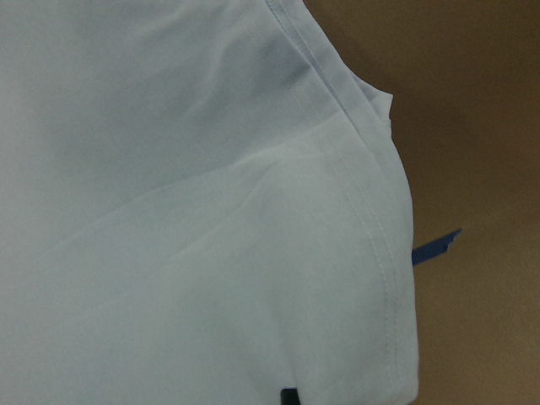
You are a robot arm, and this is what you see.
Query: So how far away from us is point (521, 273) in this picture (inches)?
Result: approx. 9.5 in
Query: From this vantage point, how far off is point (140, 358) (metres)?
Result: approx. 0.252 m
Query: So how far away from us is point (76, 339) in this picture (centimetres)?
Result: approx. 25.8 cm
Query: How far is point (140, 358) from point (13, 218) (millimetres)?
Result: approx. 130 mm
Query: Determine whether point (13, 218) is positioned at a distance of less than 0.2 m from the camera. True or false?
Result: false
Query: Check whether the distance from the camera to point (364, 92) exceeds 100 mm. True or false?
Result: true
